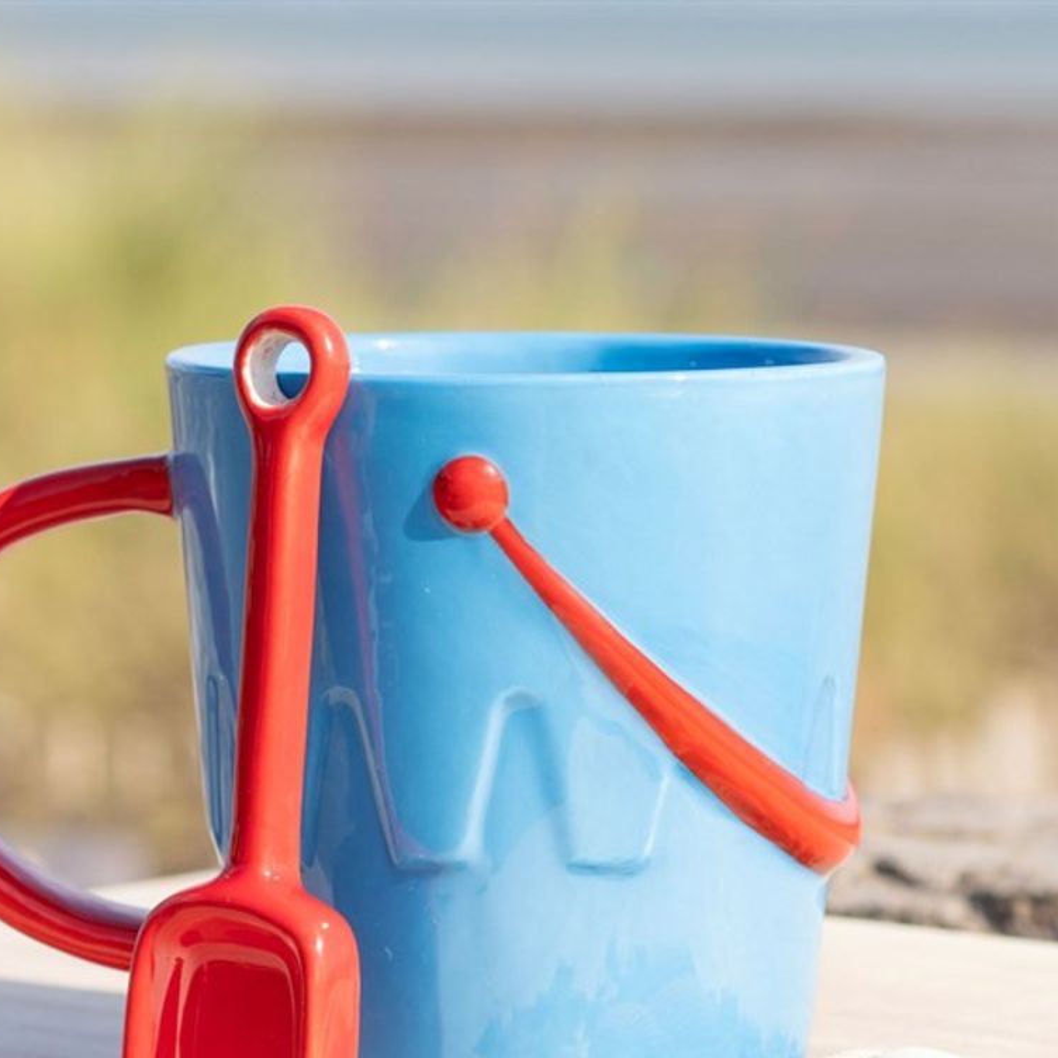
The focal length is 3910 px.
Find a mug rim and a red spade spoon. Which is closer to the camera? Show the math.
Mug rim: pixel (571, 341), depth: about 57.9 cm
Red spade spoon: pixel (253, 920), depth: about 49.9 cm
Compare the depths: 49.9 < 57.9
Answer: red spade spoon
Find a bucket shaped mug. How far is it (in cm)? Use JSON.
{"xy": [508, 699], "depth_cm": 50.1}
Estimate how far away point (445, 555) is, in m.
0.50
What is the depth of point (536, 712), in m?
0.50
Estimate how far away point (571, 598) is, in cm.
49.8
